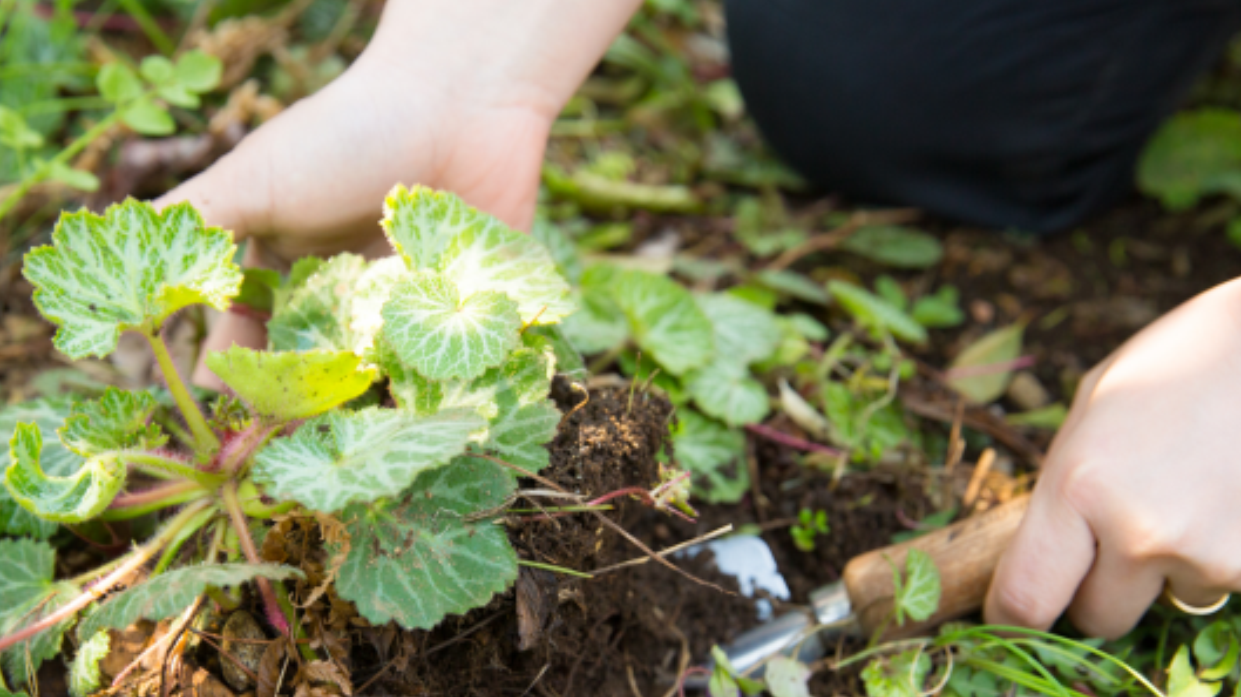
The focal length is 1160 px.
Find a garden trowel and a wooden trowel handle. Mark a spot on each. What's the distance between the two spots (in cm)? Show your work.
Garden trowel: pixel (850, 604), depth: about 47.6 cm
Wooden trowel handle: pixel (953, 566), depth: about 47.6 cm
Offset in the image plane: about 4.5 cm
Depth offset = 47.6 - 47.6 = 0.0 cm
Total distance = sqrt(offset in the image plane^2 + depth offset^2) = sqrt(4.5^2 + 0.0^2) = 4.5 cm
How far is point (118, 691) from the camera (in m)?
0.40
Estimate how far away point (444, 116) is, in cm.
51.7
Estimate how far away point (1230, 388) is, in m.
0.44
